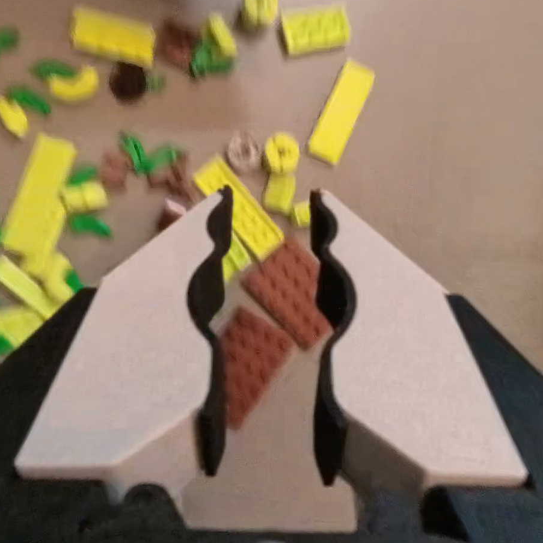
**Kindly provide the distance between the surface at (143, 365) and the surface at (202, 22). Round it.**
~19 centimetres

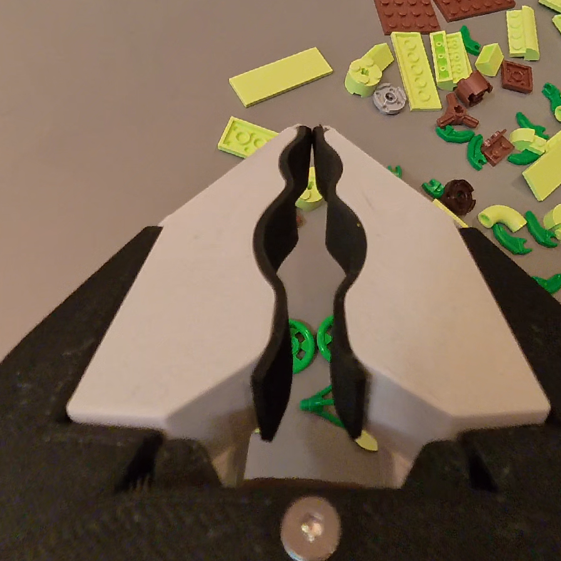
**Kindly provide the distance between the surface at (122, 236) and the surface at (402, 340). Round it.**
~15 centimetres

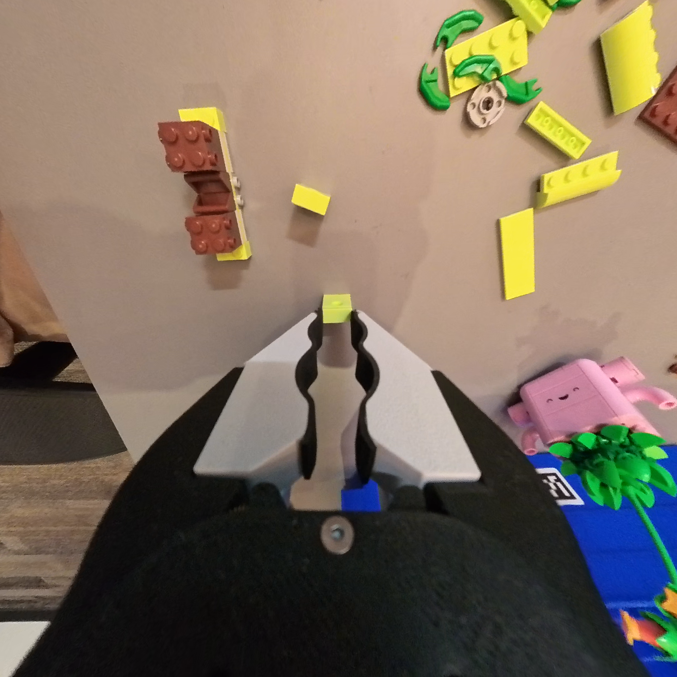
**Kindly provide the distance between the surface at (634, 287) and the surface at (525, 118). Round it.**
~12 centimetres

